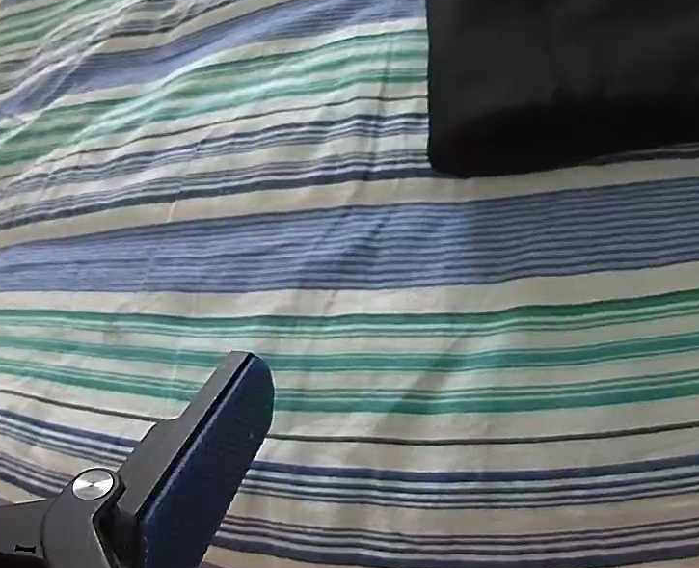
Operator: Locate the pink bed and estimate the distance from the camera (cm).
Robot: Pink bed not found
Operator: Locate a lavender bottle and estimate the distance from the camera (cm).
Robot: No lavender bottle in view
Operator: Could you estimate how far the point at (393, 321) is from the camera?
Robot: 29 cm
